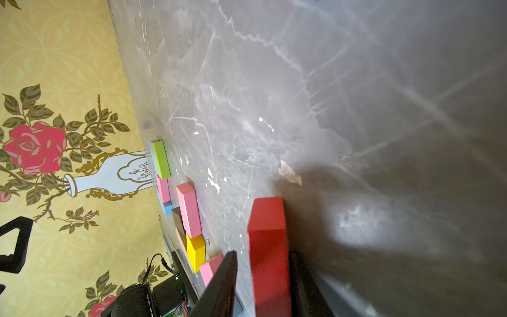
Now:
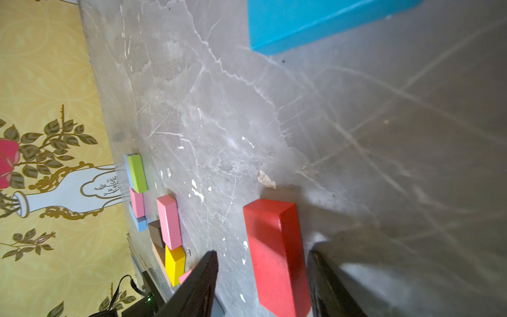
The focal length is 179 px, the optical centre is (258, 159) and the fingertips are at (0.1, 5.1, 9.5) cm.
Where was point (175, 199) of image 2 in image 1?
[194, 188]
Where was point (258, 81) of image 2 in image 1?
[279, 38]
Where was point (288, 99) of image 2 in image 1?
[323, 58]
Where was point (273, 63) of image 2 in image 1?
[301, 5]
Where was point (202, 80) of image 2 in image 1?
[214, 50]
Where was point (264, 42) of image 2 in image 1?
out of view
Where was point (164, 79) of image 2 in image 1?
[177, 57]
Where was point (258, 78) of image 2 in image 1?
[279, 33]
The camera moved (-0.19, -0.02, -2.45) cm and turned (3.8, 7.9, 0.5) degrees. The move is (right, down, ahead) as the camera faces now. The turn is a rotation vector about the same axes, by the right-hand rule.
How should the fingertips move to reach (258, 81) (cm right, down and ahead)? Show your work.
Match in image 1: (279, 38)
Lens distortion: small
With the camera's turn undone = (279, 38) rotated by (-3.8, -7.9, -0.5) degrees = (253, 55)
Shift in y = 55 − 81 = -26 px
Pixels from centre = 55 − 159 = -104 px
Depth = (focal length × move down − pixels from centre × move ahead) / shift = (179 × (-0.02) − (-104) × (-2.45)) / (-26) = (-3.58 − 254.8) / (-26) = -258.38 / (-26) = 9.9 cm
Right of the camera ≈ 0.0 cm
Down from the camera ≈ -4.0 cm
From the fingertips = (right, down, depth) − fingertips = (0.0, -4.0, 9.9) − (0.1, 5.1, 9.5) = (-0.1, -9.1, 0.4) cm
Would the fingertips close on that exact spot? no
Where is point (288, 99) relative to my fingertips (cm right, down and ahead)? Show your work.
Match in image 1: (323, 58)
Lens distortion: small
With the camera's turn undone = (323, 58) rotated by (-3.8, -7.9, -0.5) degrees = (294, 76)
Shift in y = 76 − 99 = -23 px
Pixels from centre = 76 − 159 = -83 px
Depth = (focal length × move down − pixels from centre × move ahead) / shift = (179 × (-0.02) − (-83) × (-2.45)) / (-23) = (-3.58 − 203.35) / (-23) = -206.93 / (-23) = 9.0 cm
Right of the camera ≈ 1.5 cm
Down from the camera ≈ -2.8 cm
From the fingertips = (right, down, depth) − fingertips = (1.5, -2.8, 9.0) − (0.1, 5.1, 9.5) = (1.4, -7.9, -0.5) cm
Would the fingertips close on that exact spot? no
